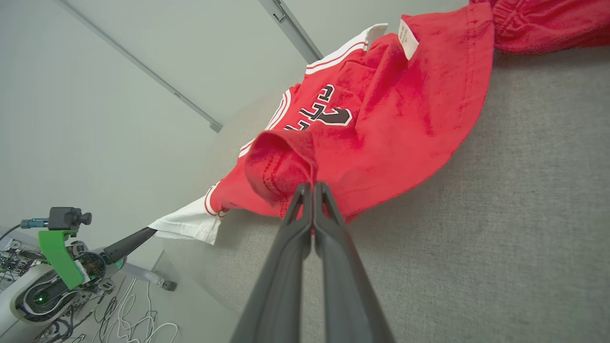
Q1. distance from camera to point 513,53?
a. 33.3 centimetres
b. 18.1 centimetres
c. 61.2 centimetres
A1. b

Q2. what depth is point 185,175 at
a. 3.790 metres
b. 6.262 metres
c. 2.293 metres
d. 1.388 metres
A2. d

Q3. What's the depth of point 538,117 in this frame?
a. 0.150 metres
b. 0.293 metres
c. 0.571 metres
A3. a

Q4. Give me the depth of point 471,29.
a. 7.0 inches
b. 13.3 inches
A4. a

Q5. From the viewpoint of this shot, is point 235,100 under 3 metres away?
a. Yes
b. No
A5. a

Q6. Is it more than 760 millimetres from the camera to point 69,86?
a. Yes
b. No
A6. a

